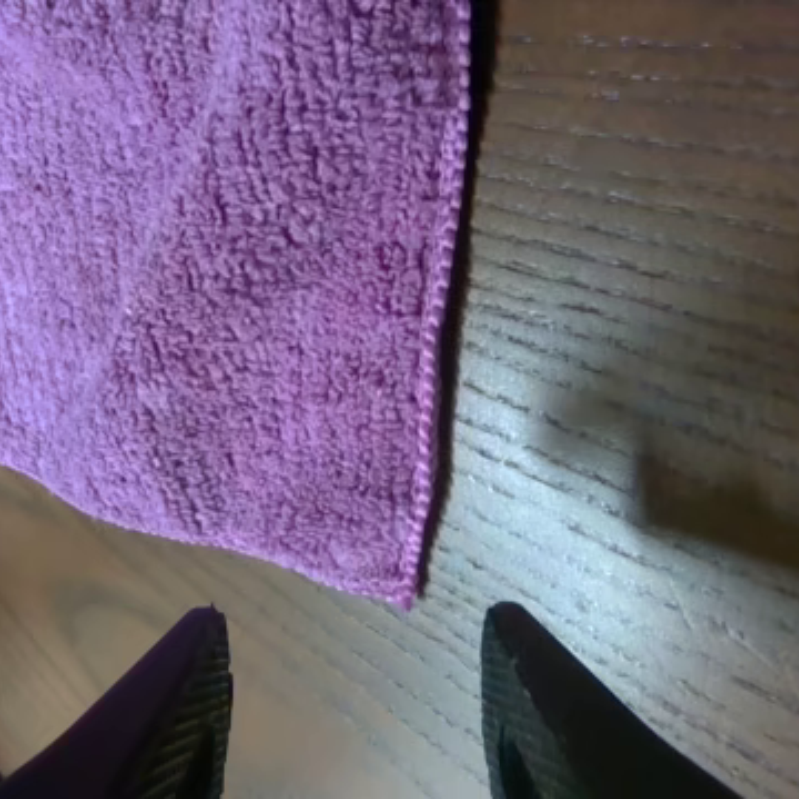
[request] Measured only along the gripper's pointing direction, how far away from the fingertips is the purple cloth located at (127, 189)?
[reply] 8.5 centimeters.
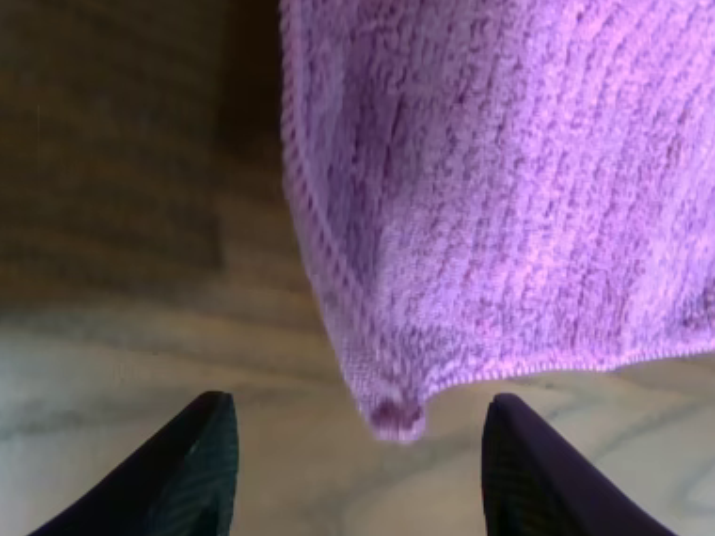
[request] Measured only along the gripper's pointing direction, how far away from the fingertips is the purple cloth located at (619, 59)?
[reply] 6.0 centimeters.
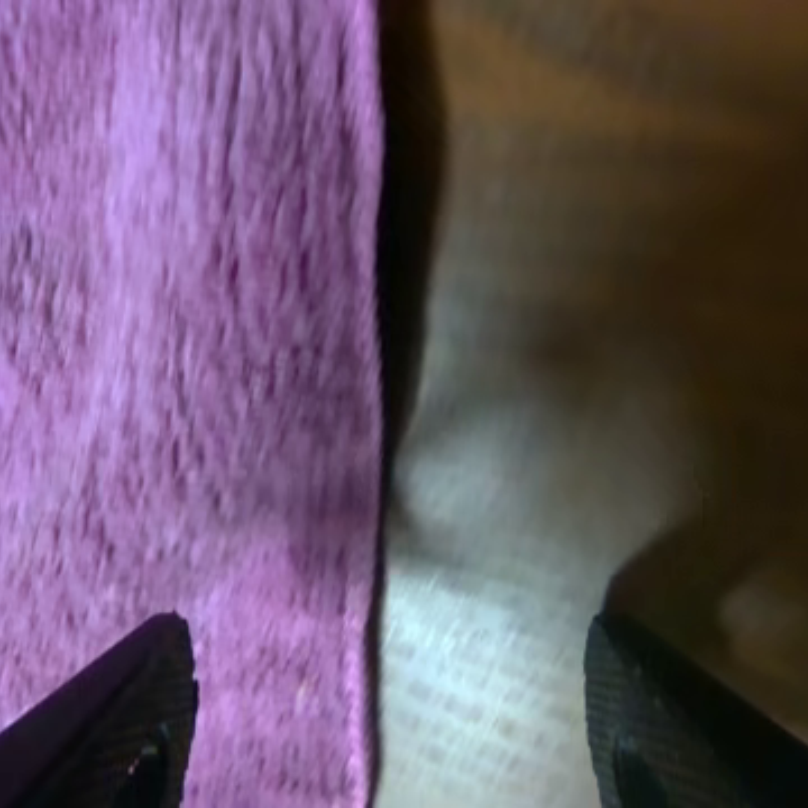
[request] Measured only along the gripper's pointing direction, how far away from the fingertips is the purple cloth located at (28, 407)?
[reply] 4.1 centimeters.
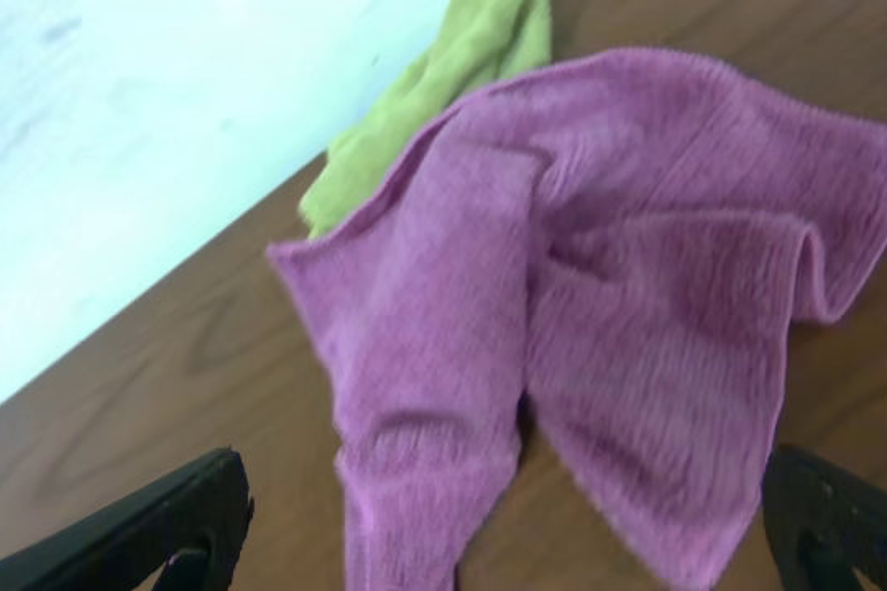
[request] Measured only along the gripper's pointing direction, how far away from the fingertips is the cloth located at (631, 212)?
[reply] 12.7 centimeters.
